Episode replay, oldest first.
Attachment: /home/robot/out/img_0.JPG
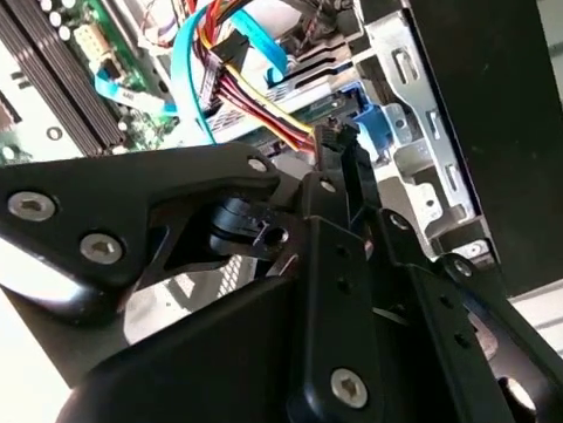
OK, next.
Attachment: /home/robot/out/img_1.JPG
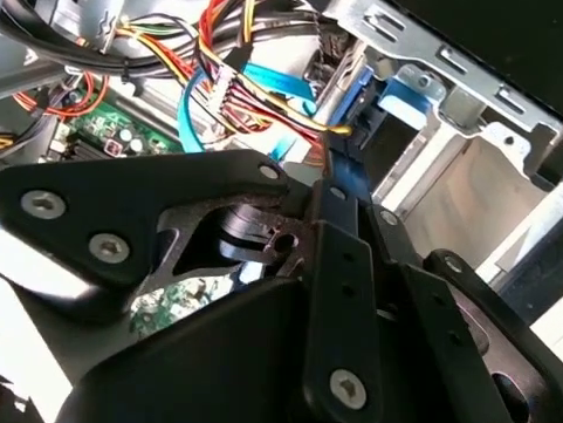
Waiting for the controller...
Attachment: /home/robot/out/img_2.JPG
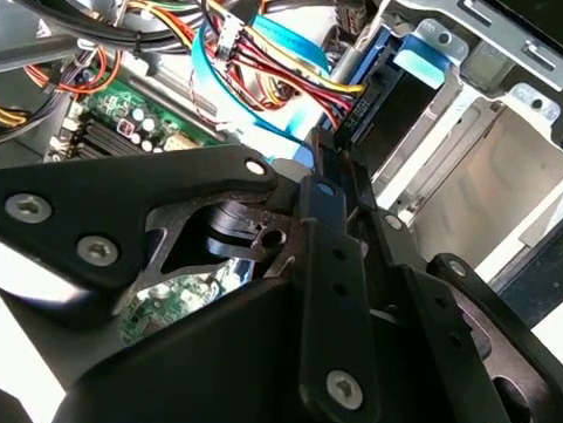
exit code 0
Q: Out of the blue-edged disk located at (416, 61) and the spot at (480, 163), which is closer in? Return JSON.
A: {"result": "blue-edged disk located at (416, 61)"}
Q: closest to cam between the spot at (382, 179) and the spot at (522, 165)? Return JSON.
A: {"result": "spot at (382, 179)"}
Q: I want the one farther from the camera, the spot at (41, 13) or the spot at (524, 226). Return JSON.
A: {"result": "spot at (41, 13)"}
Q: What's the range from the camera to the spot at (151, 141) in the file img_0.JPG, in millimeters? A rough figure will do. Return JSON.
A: {"result_mm": 330}
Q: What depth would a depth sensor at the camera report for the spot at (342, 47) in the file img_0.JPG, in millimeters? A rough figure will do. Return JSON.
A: {"result_mm": 243}
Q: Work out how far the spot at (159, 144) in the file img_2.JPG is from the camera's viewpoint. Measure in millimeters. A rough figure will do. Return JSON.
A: {"result_mm": 326}
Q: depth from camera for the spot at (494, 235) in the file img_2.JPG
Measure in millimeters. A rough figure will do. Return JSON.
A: {"result_mm": 182}
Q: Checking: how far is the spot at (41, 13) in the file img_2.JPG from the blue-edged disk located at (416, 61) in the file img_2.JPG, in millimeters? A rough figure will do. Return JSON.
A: {"result_mm": 181}
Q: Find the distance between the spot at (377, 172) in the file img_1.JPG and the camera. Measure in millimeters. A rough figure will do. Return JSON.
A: {"result_mm": 169}
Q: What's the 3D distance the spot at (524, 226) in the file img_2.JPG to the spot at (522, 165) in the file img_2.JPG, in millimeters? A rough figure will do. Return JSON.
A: {"result_mm": 60}
